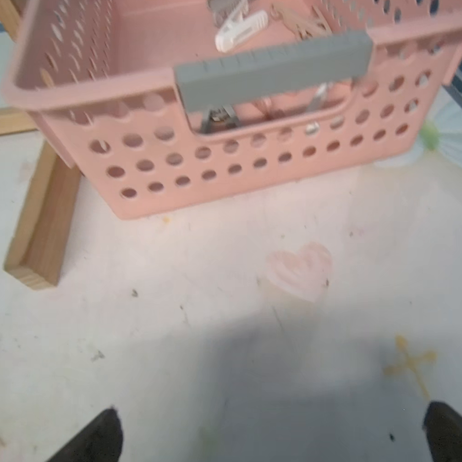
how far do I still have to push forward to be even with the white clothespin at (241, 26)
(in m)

About 0.272 m, forward only.

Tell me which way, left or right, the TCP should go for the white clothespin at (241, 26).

Left!

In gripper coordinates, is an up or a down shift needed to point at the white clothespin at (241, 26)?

Shift up.

